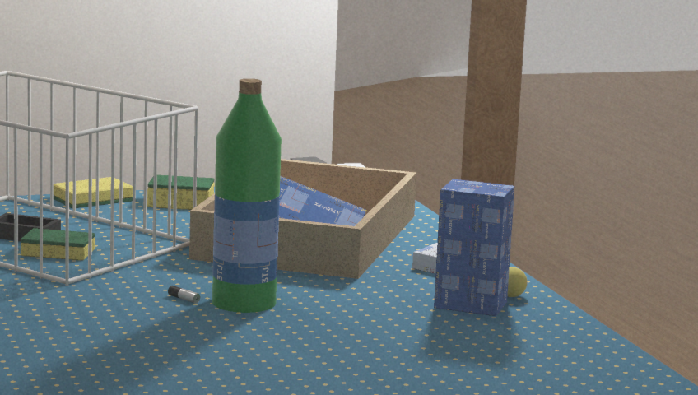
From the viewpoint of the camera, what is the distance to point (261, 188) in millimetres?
2321

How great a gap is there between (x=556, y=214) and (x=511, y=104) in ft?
2.533

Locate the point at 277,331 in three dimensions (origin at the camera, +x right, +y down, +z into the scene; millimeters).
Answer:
(-94, 176, 2289)

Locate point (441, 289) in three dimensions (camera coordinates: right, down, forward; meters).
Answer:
(0.128, 0.127, 2.403)

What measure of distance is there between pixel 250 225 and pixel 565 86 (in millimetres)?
5551

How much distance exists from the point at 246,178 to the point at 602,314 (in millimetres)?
2406

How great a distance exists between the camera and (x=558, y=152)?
643.0 cm

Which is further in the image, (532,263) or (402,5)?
(402,5)

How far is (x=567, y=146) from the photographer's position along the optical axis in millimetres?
6548

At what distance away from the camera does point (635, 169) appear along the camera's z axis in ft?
20.409

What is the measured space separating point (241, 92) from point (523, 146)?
4272mm

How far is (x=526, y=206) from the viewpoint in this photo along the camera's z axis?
5.626 m

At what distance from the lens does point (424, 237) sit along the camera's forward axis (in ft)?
9.077

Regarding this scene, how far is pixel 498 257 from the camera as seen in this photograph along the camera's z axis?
7.771 feet

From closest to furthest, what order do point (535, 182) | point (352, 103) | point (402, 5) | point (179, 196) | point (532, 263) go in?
point (179, 196)
point (532, 263)
point (535, 182)
point (352, 103)
point (402, 5)

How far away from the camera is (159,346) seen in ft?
7.261

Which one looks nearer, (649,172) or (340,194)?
(340,194)
